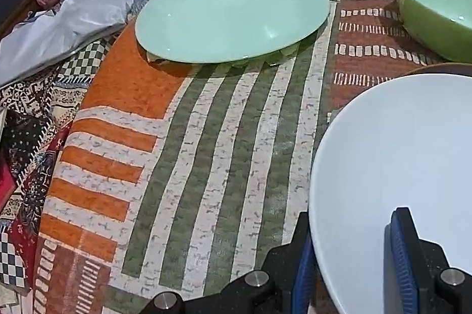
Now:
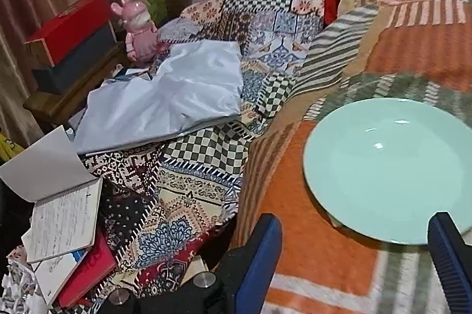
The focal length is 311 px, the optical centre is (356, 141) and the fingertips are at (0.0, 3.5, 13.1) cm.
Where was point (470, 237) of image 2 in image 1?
[289, 63]
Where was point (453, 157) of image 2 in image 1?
out of view
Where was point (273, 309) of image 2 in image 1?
[76, 136]
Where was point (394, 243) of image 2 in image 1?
[203, 63]
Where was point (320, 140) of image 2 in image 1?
[158, 1]
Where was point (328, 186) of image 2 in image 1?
[152, 32]
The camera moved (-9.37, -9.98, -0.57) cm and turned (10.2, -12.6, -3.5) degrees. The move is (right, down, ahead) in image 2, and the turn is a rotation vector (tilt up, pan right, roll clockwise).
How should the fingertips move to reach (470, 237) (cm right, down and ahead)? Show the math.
In image 1: (289, 63)
Lens distortion: too large to triangulate
Estimated depth ≈ 24.1 cm
Right of the camera ≈ 9.6 cm
Down from the camera ≈ 8.2 cm
Offset = (right, down, depth) - fingertips = (9.6, 8.2, 24.1) - (0.0, 3.5, 13.1) = (9.6, 4.7, 11.0) cm
Would the fingertips close on that exact spot? no
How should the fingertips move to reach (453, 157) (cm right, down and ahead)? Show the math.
In image 1: out of view, so can't triangulate
Estimated depth ≈ 31.2 cm
Right of the camera ≈ 10.0 cm
Down from the camera ≈ 1.7 cm
Offset = (right, down, depth) - fingertips = (10.0, 1.7, 31.2) - (0.0, 3.5, 13.1) = (10.0, -1.8, 18.1) cm
Would the fingertips close on that exact spot? no
